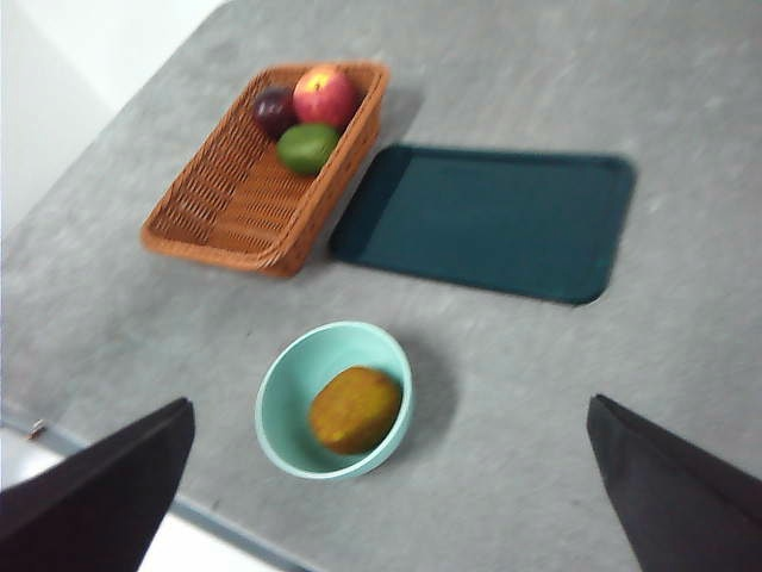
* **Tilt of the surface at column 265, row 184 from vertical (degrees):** 89
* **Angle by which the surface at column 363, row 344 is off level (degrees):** 68
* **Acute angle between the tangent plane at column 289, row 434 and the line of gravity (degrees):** 27
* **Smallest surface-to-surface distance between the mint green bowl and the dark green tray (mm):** 89
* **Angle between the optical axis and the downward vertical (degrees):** 39
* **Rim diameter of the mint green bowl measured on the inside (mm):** 113
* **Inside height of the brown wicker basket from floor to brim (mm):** 54
